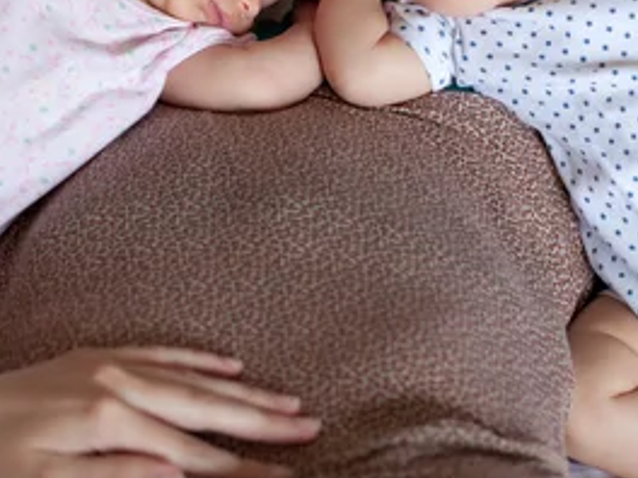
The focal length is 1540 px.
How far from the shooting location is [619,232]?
3.86 feet

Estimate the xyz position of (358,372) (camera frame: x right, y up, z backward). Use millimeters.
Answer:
(23, -78, -902)

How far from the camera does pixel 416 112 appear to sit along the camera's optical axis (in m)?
1.16

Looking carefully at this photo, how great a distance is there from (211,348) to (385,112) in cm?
30

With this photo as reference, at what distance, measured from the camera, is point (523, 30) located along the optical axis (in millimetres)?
1200

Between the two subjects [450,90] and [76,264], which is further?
[450,90]

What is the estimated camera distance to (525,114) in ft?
3.96

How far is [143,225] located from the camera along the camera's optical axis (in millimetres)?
1011

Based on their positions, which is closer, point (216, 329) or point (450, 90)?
point (216, 329)

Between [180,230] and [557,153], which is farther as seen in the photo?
[557,153]

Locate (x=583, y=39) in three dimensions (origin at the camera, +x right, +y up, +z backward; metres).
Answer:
(0.21, 0.16, -1.19)

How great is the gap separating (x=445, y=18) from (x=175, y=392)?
0.47 m

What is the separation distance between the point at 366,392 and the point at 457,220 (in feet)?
0.60

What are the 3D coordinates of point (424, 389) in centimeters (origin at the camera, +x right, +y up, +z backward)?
(6, -9, -90)

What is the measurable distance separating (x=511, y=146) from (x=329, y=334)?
1.01 feet

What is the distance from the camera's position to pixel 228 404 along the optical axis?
2.86ft

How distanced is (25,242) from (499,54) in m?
0.39

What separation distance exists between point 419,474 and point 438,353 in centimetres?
9

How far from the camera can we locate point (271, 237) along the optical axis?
3.23 ft

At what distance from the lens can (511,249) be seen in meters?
1.08

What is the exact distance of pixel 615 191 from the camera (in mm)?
1167
